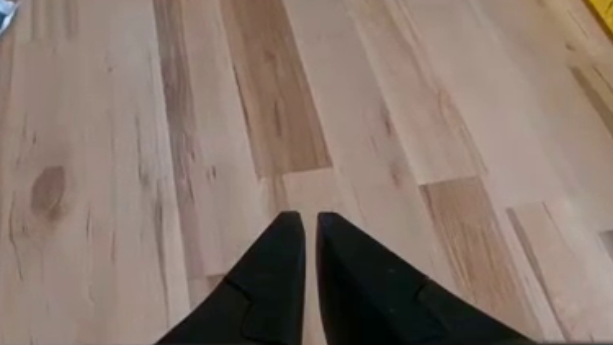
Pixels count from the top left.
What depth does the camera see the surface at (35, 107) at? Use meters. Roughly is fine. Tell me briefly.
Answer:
The camera is 0.29 m from the surface at (35, 107).
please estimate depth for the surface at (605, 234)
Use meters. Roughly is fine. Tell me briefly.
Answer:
0.30 m from the camera.
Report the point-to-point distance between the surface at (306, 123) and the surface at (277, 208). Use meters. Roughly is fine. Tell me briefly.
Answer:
It comes to 0.06 m.
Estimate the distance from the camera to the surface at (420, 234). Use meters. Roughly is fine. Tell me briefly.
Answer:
Depth: 0.29 m.
